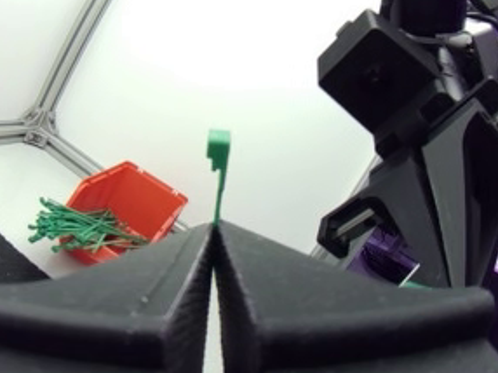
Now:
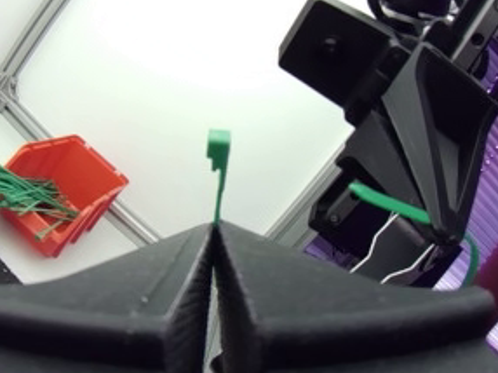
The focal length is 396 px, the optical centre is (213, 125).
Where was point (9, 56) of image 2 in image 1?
[44, 90]
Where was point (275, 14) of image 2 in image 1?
[307, 12]
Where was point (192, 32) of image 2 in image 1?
[227, 41]
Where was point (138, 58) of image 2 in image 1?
[177, 75]
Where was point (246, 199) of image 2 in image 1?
[304, 199]
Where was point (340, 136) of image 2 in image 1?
hidden
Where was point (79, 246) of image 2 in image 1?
hidden
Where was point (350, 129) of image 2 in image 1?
hidden
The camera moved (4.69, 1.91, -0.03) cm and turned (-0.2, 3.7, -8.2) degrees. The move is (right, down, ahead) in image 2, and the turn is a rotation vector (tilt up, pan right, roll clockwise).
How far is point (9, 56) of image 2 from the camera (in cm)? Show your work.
Match in image 1: (44, 90)
Lens distortion: too large to triangulate
Depth ≈ 84.1 cm
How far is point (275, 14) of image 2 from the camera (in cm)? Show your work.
Match in image 1: (307, 12)
Lens distortion: too large to triangulate
Depth ≈ 77.8 cm
